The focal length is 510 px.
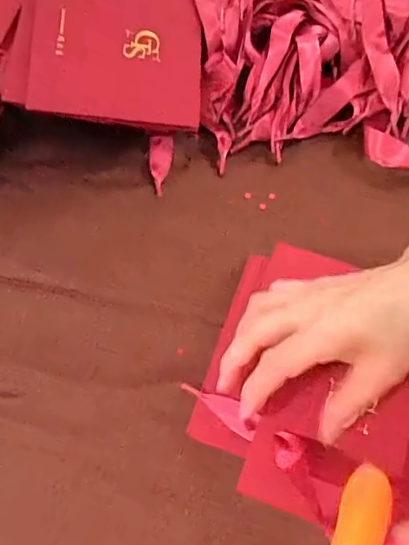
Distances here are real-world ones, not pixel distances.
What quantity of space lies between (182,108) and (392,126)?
0.592 ft

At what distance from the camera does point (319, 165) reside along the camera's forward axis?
0.428 metres

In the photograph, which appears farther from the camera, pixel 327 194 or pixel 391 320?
pixel 327 194

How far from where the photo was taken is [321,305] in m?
0.290

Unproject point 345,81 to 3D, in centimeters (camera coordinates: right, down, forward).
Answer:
(12.3, -16.7, 43.5)

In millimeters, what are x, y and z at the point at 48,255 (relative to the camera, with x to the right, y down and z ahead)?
(-128, -15, 423)

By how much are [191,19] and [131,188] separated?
0.159 m

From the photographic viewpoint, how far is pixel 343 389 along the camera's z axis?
29.4cm

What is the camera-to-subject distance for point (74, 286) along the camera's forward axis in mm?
415

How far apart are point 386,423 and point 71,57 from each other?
36.3cm

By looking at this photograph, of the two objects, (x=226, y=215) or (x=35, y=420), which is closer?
(x=35, y=420)

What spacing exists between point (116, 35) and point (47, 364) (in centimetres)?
27.4

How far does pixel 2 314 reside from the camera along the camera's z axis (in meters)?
0.411

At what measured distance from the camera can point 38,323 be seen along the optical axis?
1.334 feet

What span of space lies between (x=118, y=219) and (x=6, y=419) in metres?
0.173

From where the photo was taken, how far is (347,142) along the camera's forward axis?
1.411 feet

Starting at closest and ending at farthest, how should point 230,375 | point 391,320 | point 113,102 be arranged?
point 391,320, point 230,375, point 113,102

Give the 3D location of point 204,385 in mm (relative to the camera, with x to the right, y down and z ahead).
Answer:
(0, 79, 366)

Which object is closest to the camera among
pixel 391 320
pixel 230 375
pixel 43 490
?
pixel 391 320

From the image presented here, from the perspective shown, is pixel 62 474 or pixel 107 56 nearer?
pixel 62 474

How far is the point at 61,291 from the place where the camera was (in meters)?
0.414

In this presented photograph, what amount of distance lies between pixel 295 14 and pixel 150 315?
284 millimetres

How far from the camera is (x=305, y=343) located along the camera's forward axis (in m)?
0.284
